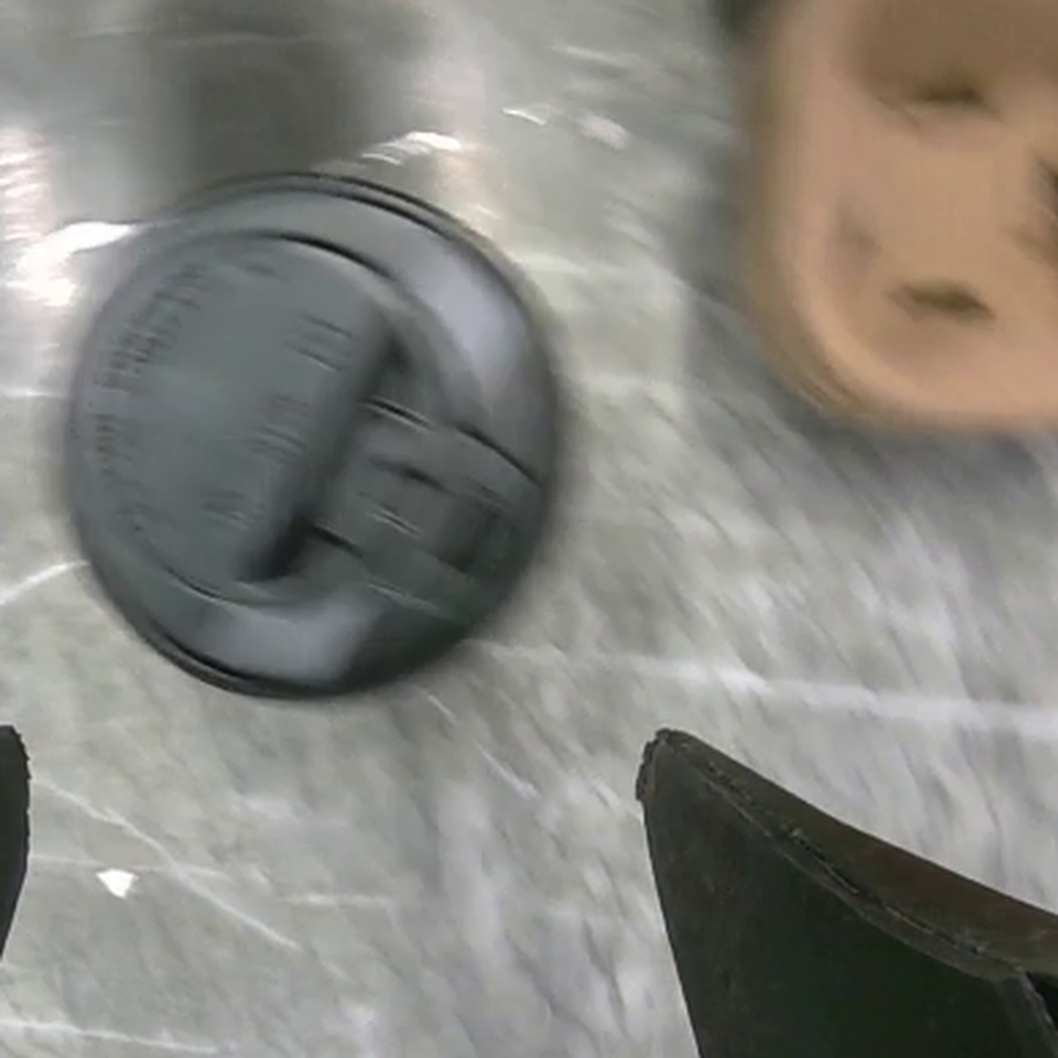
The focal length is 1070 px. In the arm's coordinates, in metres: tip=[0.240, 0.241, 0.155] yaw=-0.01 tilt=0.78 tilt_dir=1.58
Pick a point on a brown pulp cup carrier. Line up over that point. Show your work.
Brown pulp cup carrier: at (980, 244)
Spot straight below the gripper: (347, 716)
Gap right in the image ≈ 0.146 m
Gap up in the image ≈ 0.098 m
Image right, in the arm's axes = (cos(yaw), sin(yaw)) = (cos(-0.01), sin(-0.01)) = (1.000, -0.010)
Image up, in the arm's axes = (-sin(yaw), cos(yaw)) = (0.010, 1.000)
Move = gap right * image right + gap up * image up = 0.146 * (1.000, -0.010) + 0.098 * (0.010, 1.000) = (0.147, 0.097) m
Target = tip + move = (0.240, 0.241) + (0.147, 0.097) = (0.387, 0.338) m
Distance to move = sqrt(0.147^2 + 0.097^2) = 0.176 m
Lined up before moving (within 0.02 m)? 0.176 >= 0.02, so no
